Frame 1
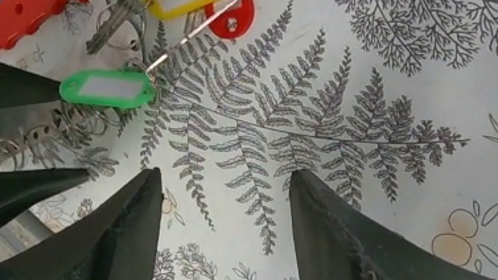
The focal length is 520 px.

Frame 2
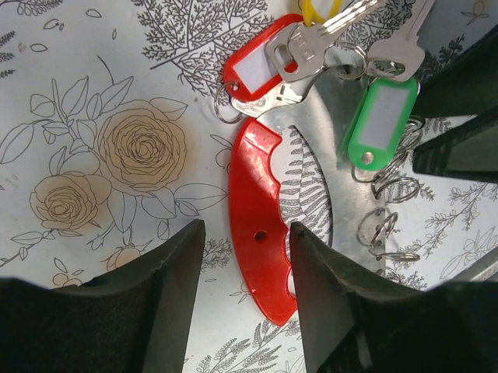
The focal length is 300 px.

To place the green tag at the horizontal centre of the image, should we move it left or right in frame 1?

Right

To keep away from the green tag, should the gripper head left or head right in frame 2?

Left

